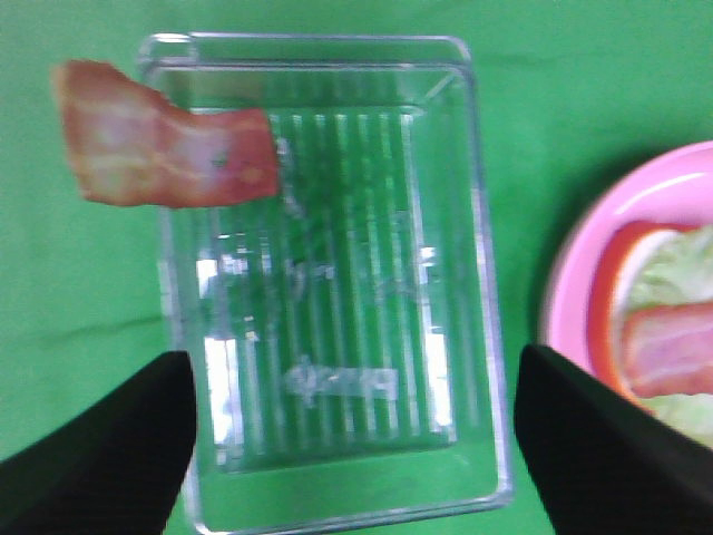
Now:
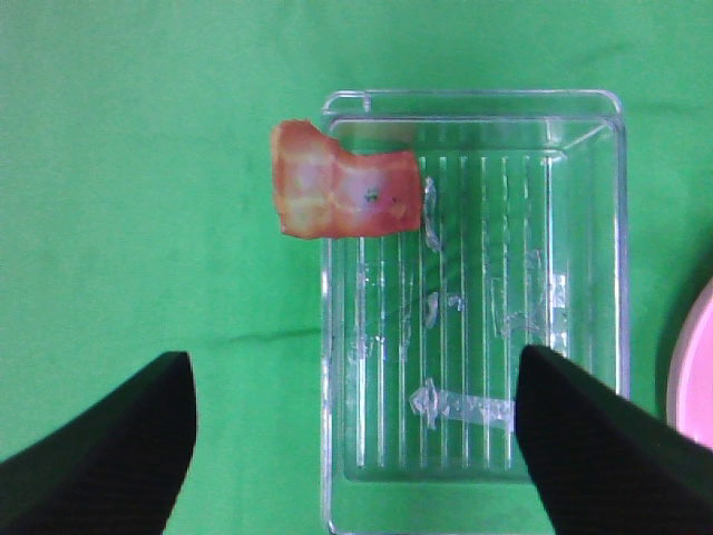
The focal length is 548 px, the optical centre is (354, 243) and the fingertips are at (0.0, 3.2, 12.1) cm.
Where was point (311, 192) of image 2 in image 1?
[123, 150]
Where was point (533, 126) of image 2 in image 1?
[386, 79]
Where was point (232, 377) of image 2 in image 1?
[74, 377]
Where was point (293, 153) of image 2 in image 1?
[90, 101]
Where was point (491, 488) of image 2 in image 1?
[377, 462]
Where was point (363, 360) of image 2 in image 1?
[227, 343]
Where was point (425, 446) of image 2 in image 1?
[305, 427]
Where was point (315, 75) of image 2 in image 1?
[138, 19]
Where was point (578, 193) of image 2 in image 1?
[439, 149]
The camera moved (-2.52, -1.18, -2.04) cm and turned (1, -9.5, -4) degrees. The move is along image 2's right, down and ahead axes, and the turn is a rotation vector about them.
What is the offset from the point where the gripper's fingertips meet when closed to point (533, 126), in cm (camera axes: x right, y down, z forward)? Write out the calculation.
Same point in image 1: (386, 79)
Lens distortion: small
With the camera's turn undone = (386, 79) rotated by (-1, 9.5, 4) degrees = (490, 91)
Disparity in x = 490 - 533 = -43 px
Pixels from centre = 490 - 354 = 136 px
Depth = (focal length * move right - pixels from centre * move ahead) / disparity = (548 * (-2.52) - 136 * (-2.04)) / (-43) = (-1380.96 - (-277.44)) / (-43) = -1103.52 / (-43) = 25.7 cm
Right of the camera = (x - centre x) * depth / focal length = (533 - 354) * 25.7 / 548 = 8.4 cm
Down from the camera = (y - centre y) * depth / focal length = (126 - 243) * 25.7 / 548 = -5.5 cm
From the fingertips = (right, down, depth) - fingertips = (8.4, -5.5, 25.7) - (0.0, 3.2, 12.1) = (8.4, -8.7, 13.6) cm
Between the fingers? no
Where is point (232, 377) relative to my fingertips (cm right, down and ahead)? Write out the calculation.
Same point in image 1: (74, 377)
Lens distortion: small
With the camera's turn undone = (74, 377) rotated by (-1, 9.5, 4) degrees = (171, 362)
Disparity in x = 171 - 232 = -61 px
Pixels from centre = 171 - 354 = -183 px
Depth = (focal length * move right - pixels from centre * move ahead) / disparity = (548 * (-2.52) - (-183) * (-2.04)) / (-61) = (-1380.96 - 373.32) / (-61) = -1754.28 / (-61) = 28.8 cm
Right of the camera = (x - centre x) * depth / focal length = (232 - 354) * 28.8 / 548 = -6.4 cm
Down from the camera = (y - centre y) * depth / focal length = (377 - 243) * 28.8 / 548 = 7.0 cm
From the fingertips = (right, down, depth) - fingertips = (-6.4, 7.0, 28.8) - (0.0, 3.2, 12.1) = (-6.4, 3.8, 16.7) cm
Between the fingers? no
